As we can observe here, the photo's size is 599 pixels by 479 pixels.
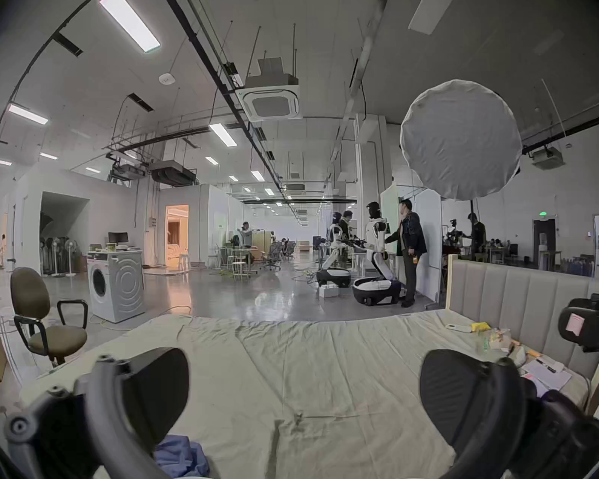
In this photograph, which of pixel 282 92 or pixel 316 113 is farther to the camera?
pixel 316 113

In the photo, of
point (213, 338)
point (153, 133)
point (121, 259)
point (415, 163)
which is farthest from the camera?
point (153, 133)

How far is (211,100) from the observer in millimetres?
5140

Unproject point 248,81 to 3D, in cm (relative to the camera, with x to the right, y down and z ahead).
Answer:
(-82.6, -254.7, 279.6)

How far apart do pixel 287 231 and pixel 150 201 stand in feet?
17.159

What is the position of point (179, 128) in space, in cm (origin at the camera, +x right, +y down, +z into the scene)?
(-410.4, -379.3, 598.4)

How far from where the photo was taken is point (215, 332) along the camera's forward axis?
1.011m

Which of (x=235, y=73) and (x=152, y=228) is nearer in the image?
(x=235, y=73)

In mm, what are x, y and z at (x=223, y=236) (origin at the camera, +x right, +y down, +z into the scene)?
(-2847, -138, 7725)

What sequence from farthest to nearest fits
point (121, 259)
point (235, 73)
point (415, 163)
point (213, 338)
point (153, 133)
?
1. point (153, 133)
2. point (235, 73)
3. point (121, 259)
4. point (415, 163)
5. point (213, 338)

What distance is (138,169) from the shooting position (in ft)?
19.447

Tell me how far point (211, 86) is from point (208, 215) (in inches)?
164.09

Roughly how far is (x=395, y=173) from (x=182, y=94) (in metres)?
6.916

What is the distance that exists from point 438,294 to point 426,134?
7.731 ft

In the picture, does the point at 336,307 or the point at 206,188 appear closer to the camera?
the point at 336,307

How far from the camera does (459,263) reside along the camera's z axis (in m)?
1.119

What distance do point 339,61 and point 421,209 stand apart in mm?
4021

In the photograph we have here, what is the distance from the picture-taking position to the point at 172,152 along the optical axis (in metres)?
6.586

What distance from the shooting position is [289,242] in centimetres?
740.4

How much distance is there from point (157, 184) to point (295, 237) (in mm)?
5654

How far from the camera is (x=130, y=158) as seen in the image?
540.2 centimetres

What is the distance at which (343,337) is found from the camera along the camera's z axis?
3.253ft

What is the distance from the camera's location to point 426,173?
4.235 ft
